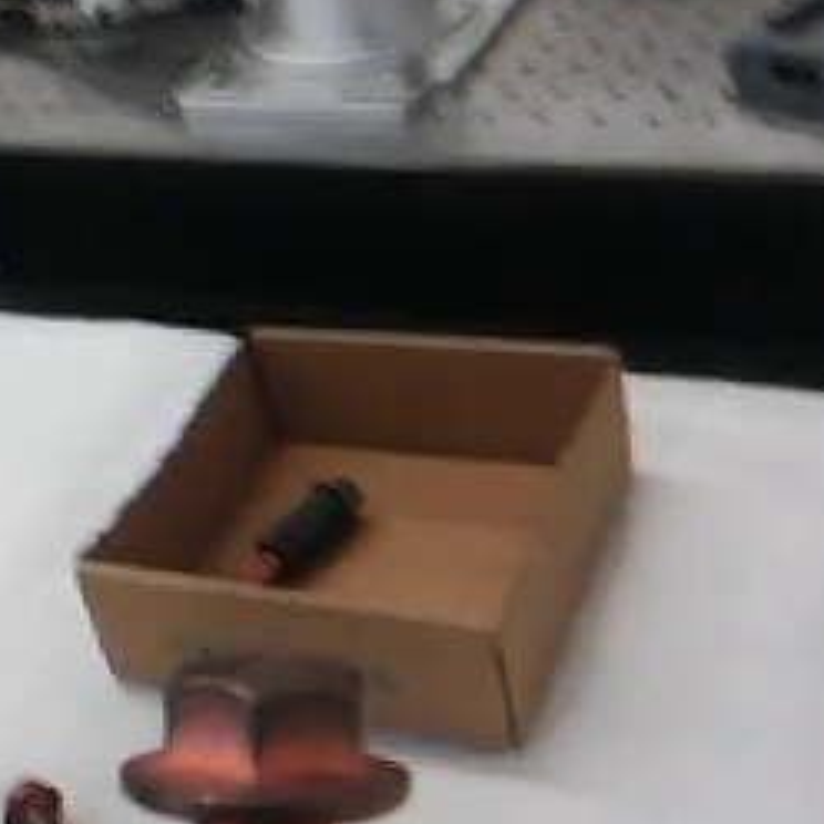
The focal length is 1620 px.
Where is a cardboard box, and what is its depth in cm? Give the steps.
Pixel: (490, 453)
Edge pixels: (156, 475), (593, 557)
Span in the image = √((593 − 156)² + (557 − 475)²) = 445 px
Actual span ≈ 15.7 cm
Distance = focal length × actual span / span in the image = 1620 × 15.7 / 445 = 57.2 cm
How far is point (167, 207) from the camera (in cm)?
77.8
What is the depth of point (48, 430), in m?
0.69
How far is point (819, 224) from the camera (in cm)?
61.8
